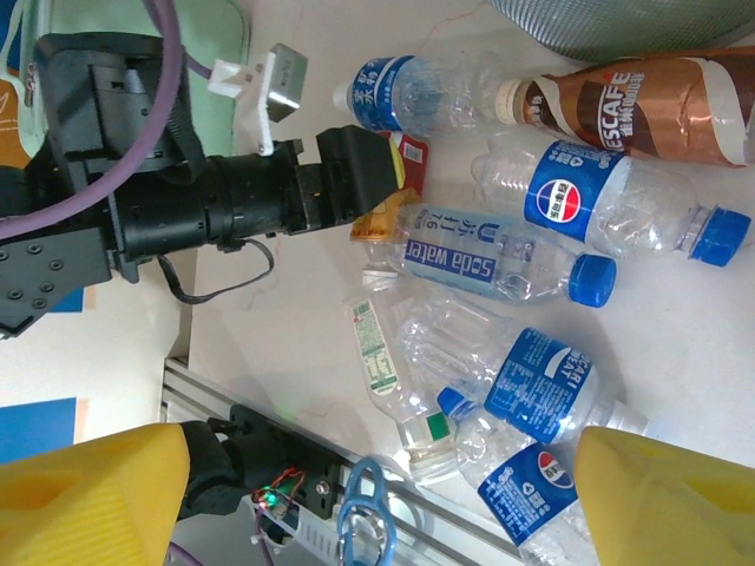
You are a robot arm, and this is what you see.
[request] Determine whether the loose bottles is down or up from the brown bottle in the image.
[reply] down
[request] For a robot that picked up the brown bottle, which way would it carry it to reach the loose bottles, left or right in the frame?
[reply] left
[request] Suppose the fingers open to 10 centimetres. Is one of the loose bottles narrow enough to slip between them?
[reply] yep
